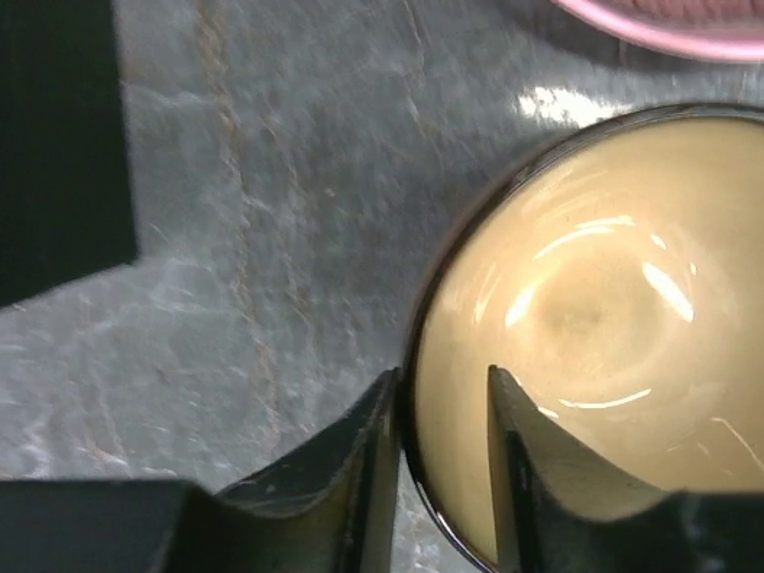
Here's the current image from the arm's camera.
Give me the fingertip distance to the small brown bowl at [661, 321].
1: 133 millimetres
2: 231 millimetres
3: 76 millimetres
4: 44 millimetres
3: 76 millimetres
